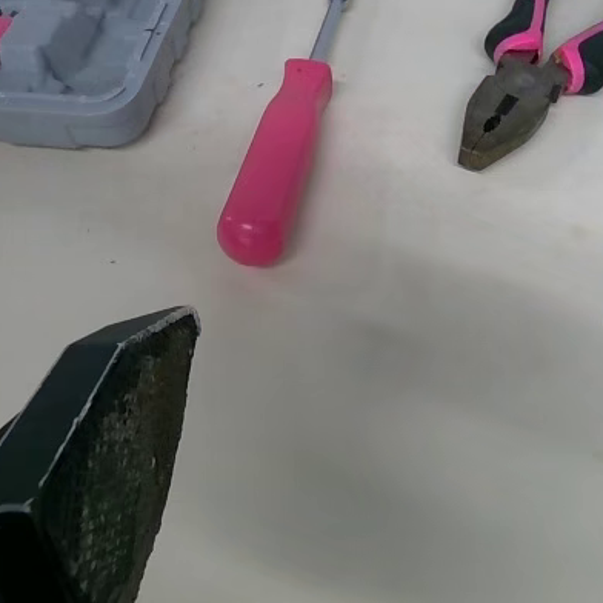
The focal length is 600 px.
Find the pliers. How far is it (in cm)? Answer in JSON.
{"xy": [508, 108], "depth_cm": 21.6}
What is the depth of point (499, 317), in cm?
18.3
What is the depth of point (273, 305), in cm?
18.6
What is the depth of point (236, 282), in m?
0.19
